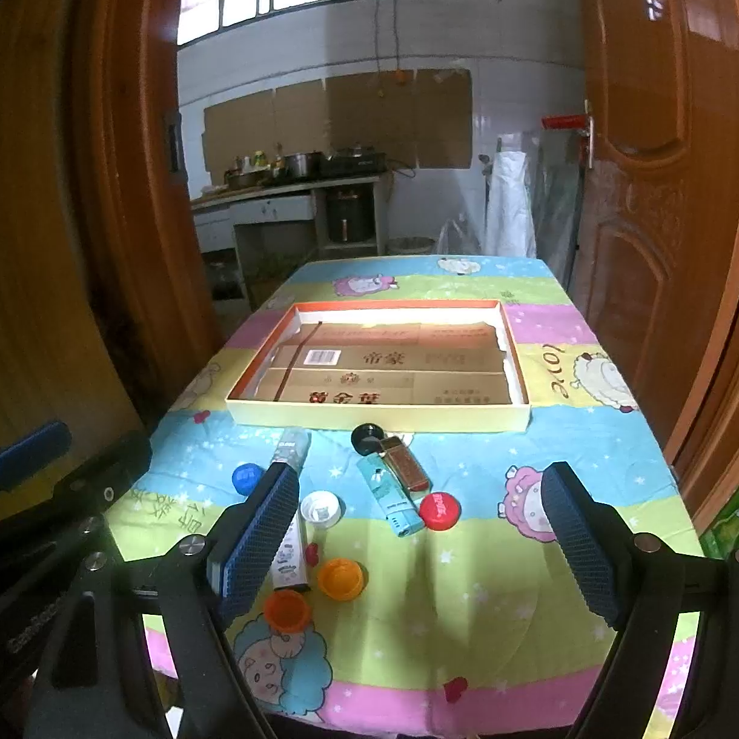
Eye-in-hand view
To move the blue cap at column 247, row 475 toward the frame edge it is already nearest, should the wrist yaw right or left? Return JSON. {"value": "right"}
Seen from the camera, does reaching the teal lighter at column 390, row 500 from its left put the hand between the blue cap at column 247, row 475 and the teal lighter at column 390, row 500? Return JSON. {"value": "yes"}
